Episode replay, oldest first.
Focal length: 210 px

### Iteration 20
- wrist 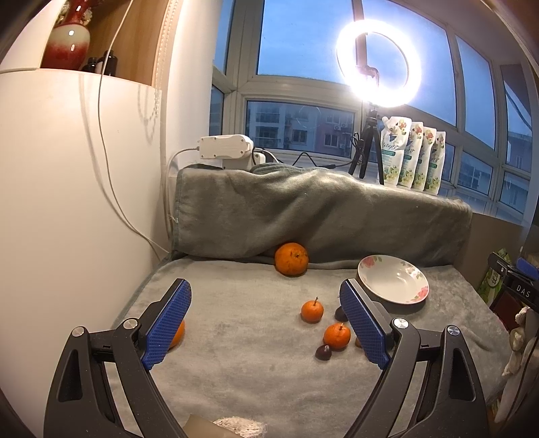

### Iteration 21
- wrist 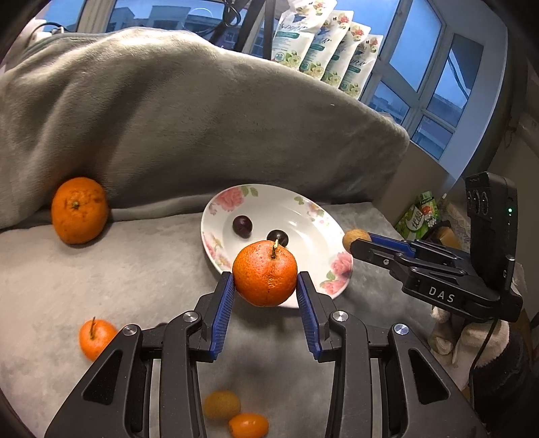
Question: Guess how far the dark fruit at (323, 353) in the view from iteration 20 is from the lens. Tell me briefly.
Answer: Roughly 241 mm.

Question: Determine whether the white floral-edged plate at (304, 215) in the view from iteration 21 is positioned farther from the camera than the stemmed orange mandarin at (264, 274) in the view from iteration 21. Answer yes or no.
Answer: Yes.

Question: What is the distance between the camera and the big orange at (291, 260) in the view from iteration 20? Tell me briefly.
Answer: 415 mm.

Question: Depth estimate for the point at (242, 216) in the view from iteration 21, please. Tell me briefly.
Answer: Looks like 238 mm.

